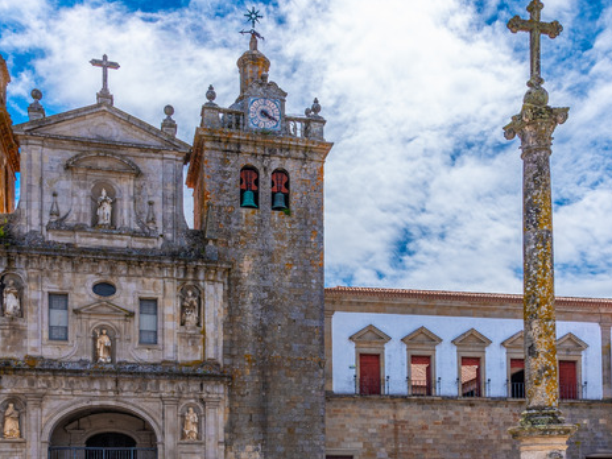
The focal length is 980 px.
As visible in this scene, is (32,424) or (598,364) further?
(598,364)

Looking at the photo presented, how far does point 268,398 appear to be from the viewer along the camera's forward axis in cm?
2495

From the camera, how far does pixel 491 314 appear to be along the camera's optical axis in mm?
31082

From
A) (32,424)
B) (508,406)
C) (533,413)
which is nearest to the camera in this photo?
(533,413)

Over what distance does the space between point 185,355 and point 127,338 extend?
58.9 inches

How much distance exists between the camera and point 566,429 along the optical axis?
42.8 feet

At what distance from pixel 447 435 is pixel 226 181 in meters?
10.5

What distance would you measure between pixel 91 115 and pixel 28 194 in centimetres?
262

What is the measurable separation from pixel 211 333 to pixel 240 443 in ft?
9.39

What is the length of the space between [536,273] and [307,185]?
13015mm

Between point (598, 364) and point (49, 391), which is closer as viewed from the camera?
point (49, 391)

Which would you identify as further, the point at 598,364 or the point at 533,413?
the point at 598,364

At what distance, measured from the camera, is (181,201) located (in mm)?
25649

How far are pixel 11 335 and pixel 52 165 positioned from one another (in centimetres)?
442

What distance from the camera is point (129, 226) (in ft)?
82.1

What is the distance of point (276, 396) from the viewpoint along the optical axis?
2501cm

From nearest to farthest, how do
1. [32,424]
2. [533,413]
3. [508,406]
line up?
[533,413], [32,424], [508,406]

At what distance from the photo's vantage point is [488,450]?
29723 millimetres

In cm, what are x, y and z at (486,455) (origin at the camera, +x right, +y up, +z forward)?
(546, -686, 2966)

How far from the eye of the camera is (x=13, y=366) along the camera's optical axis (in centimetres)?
2302

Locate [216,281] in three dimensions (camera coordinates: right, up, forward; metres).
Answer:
(-2.27, -1.33, 24.97)

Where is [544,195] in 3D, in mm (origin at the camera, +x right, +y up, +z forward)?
(3467, 489, 14314)

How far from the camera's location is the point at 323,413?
25358mm
